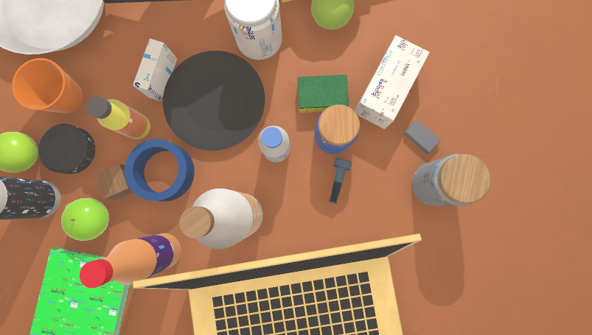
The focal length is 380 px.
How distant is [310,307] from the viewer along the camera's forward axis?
0.64 m

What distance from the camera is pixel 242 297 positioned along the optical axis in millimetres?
638

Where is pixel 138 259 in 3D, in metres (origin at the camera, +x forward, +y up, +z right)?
(0.501, -0.121, -0.208)

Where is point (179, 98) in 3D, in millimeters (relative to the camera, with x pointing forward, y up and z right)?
(676, 123, -207)

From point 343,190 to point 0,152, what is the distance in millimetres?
567

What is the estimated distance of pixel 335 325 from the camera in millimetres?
633

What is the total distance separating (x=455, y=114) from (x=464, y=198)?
0.21 m

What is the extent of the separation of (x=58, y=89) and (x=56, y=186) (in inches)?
6.93

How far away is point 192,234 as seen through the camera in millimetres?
364

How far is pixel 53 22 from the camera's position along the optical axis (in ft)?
2.29

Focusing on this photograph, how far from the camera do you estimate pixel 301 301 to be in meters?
0.64

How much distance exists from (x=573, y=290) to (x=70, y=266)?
844 mm

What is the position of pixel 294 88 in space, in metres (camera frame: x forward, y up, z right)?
(0.687, 0.142, -0.003)

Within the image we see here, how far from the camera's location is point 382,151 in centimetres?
67.5

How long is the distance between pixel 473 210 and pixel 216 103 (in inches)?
19.15

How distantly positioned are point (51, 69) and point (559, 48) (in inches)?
35.14

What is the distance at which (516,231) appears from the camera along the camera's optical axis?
660 mm

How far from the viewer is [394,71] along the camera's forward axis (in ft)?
2.03

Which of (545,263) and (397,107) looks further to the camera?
(545,263)
